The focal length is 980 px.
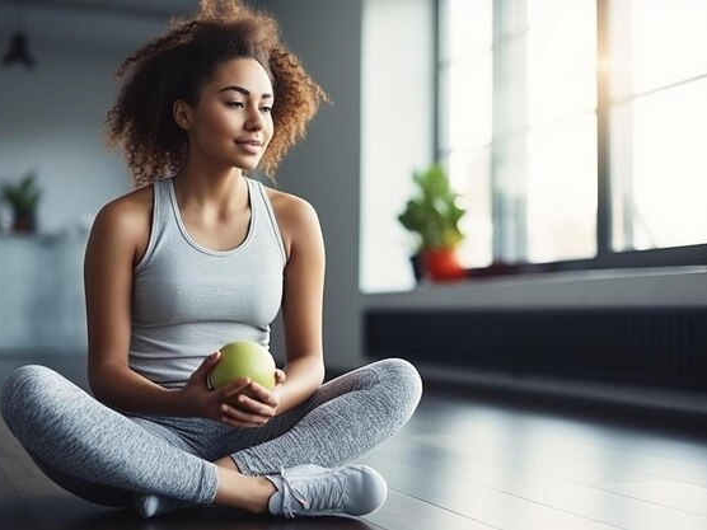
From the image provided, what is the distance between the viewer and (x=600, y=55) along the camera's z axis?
421 cm

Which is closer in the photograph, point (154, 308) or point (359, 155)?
point (154, 308)

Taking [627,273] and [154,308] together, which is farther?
[627,273]

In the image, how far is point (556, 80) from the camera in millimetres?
4659

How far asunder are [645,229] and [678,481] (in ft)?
6.92

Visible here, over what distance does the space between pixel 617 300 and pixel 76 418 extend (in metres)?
2.57

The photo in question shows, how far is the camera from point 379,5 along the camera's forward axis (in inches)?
224

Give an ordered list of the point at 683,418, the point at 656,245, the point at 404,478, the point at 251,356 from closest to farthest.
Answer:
the point at 251,356 < the point at 404,478 < the point at 683,418 < the point at 656,245

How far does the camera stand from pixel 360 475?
63.1 inches

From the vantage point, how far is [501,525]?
160 cm

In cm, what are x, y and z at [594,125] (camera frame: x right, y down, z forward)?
(107, -62, 437)

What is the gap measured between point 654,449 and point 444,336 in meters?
2.31

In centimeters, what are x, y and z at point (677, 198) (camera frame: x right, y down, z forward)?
(127, -26, 386)

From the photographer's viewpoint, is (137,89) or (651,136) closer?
(137,89)

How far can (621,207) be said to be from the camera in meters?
4.17

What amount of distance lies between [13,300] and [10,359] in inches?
19.3

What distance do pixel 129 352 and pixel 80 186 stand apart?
7.04m

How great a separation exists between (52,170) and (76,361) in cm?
224

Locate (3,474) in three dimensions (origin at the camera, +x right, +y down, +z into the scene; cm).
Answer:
(-77, 46, 215)

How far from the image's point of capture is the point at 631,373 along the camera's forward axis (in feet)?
11.7

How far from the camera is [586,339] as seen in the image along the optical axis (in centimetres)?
381

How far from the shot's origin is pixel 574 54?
4.52m

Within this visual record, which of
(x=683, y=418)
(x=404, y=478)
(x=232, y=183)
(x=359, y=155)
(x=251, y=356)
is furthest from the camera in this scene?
(x=359, y=155)
